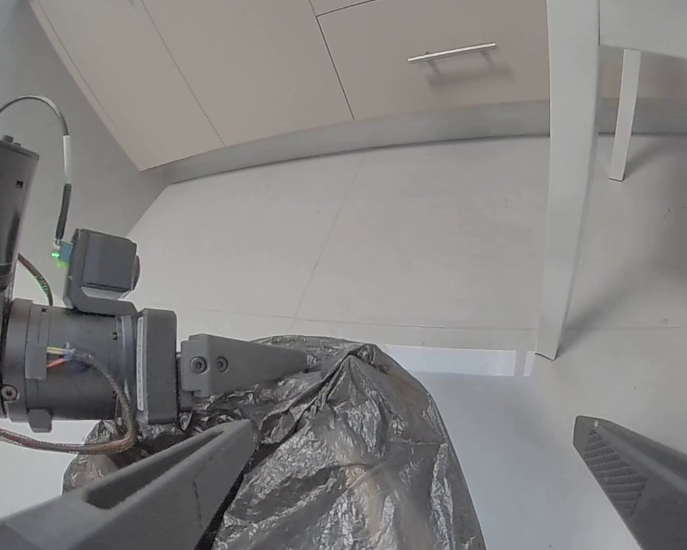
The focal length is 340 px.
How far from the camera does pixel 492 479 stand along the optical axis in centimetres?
30.2

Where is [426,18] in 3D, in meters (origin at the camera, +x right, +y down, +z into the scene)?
(0.122, -0.425, 0.461)

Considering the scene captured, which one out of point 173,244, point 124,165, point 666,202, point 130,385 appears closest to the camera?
point 130,385

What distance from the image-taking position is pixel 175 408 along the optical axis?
14.4 centimetres

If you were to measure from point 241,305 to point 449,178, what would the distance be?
458 millimetres

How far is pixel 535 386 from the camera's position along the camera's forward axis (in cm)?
33.9

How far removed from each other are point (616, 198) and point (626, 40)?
1.534 feet

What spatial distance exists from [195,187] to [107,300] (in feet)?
3.23

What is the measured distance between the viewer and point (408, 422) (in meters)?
0.14

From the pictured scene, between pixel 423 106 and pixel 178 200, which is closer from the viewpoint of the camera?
pixel 423 106

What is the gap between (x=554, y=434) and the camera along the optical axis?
0.30 m

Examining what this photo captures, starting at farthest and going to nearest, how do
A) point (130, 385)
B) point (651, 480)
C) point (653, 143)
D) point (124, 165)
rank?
point (124, 165)
point (653, 143)
point (130, 385)
point (651, 480)

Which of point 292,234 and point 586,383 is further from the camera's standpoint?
point 292,234

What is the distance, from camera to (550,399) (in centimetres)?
32.3

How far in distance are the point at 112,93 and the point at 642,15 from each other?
3.663 feet

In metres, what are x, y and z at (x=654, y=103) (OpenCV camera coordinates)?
(0.587, -0.331, 0.429)

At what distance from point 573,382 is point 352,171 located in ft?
2.02

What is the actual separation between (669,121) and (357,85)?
64.8 cm

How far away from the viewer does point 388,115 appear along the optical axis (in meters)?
0.64

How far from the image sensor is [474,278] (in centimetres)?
46.1

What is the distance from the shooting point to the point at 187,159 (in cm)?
100.4

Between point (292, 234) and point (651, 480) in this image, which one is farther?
point (292, 234)

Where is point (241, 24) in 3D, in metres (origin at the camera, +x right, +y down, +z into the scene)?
(-0.218, -0.477, 0.562)
